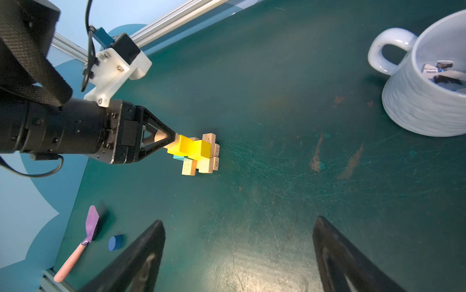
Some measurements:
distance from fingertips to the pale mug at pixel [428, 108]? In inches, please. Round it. 9 inches.
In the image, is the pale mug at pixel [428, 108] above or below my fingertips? Above.
